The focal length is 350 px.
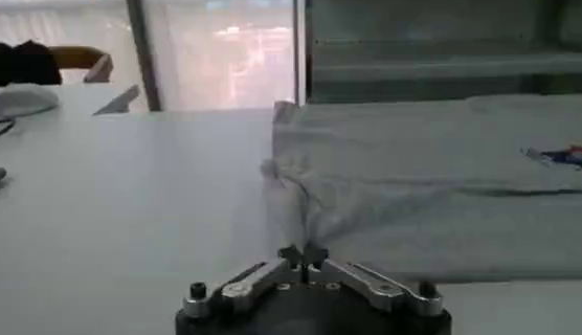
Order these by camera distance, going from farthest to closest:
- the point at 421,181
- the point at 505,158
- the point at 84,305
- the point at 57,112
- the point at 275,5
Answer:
the point at 275,5, the point at 57,112, the point at 505,158, the point at 421,181, the point at 84,305

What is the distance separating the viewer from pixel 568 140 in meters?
0.375

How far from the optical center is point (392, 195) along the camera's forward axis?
282 millimetres

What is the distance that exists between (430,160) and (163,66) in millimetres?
1514

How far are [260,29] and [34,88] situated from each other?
3.660 feet

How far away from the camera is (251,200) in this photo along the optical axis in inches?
11.20

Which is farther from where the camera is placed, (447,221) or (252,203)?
(252,203)

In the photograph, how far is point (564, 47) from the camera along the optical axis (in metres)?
1.192

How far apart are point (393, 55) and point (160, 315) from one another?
1119 mm

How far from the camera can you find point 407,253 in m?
0.221

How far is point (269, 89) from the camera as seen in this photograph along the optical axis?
161.8 cm

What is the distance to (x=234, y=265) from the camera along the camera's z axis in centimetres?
21.8

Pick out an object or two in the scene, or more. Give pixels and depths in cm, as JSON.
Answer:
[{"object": "fabric", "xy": [437, 181], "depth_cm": 30.5}]

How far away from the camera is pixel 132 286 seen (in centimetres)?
20.4

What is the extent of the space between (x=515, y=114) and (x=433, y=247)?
0.319 m

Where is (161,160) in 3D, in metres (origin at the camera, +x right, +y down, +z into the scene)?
(-0.135, -0.007, 0.355)

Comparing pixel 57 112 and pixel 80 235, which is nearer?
pixel 80 235

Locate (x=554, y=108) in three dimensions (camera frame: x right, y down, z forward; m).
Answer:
(0.348, -0.078, 0.464)
